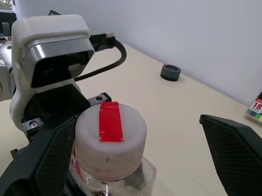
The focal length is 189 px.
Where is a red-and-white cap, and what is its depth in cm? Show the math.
Location: (110, 137)
Edge pixels: (111, 102), (111, 180)
Size in the image = 180 - 102 = 78 px
Real size ≈ 4.5 cm
Depth = focal length · real size / size in the image = 189 · 4.5 / 78 = 10.9 cm
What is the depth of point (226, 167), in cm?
8.0
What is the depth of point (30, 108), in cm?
15.9
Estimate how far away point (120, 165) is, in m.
0.101
